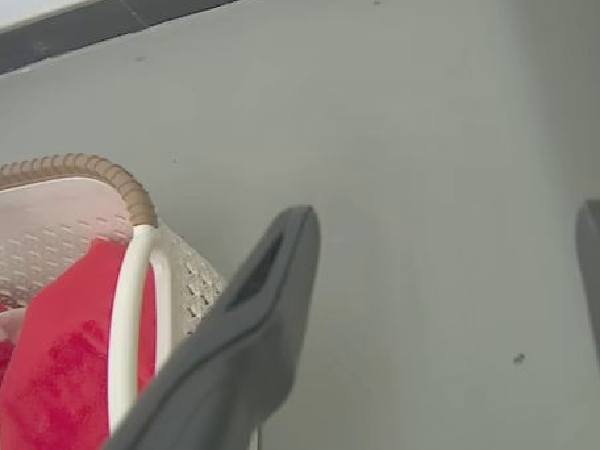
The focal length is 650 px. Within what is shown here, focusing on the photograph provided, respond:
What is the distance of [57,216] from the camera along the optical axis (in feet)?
1.292

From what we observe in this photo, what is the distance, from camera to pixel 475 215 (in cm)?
42.0

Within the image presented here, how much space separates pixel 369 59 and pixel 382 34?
0.085 ft

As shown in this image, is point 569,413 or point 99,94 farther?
point 99,94

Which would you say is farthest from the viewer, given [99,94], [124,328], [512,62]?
[99,94]

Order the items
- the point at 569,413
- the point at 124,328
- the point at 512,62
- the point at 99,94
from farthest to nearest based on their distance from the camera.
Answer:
the point at 99,94
the point at 512,62
the point at 569,413
the point at 124,328

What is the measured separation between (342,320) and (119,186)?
170 mm

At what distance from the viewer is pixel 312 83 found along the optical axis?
0.523m

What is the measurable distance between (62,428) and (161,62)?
35.2 cm

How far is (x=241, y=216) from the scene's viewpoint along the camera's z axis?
49.7cm

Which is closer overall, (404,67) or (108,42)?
(404,67)

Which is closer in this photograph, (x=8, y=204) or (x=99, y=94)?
(x=8, y=204)

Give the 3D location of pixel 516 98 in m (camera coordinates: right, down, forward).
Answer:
(0.155, -0.092, 0.443)

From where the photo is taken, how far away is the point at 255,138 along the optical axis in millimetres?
522

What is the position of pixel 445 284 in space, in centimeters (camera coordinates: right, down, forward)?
(9.4, 3.8, 40.9)

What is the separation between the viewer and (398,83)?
49.0 centimetres

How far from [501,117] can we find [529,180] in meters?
0.055

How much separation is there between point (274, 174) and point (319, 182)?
3.9cm

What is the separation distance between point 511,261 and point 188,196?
0.841 feet

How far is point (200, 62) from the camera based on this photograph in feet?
1.912

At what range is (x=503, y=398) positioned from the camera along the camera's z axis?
1.204 ft

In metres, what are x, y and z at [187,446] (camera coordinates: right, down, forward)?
(-0.011, 0.023, 0.071)

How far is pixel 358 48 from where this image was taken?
51.9cm
